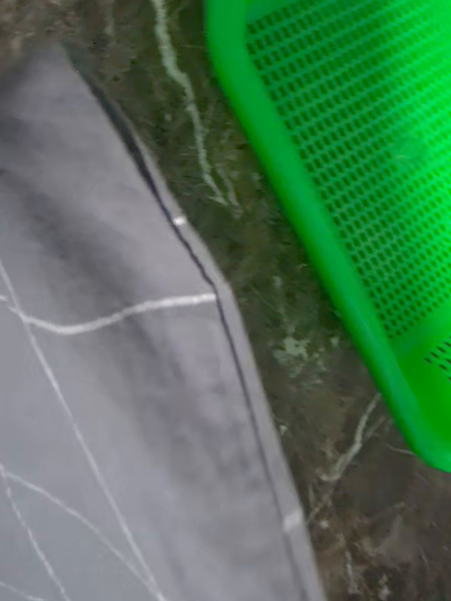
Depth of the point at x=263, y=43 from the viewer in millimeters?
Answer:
314
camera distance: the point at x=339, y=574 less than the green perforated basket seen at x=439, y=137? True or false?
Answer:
False
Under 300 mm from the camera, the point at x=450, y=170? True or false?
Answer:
False
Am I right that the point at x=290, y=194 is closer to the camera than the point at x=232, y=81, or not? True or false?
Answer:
False
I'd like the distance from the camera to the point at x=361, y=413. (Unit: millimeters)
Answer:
458
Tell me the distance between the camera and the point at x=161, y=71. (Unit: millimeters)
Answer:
303
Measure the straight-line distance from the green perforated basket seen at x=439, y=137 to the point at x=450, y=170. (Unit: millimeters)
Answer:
30
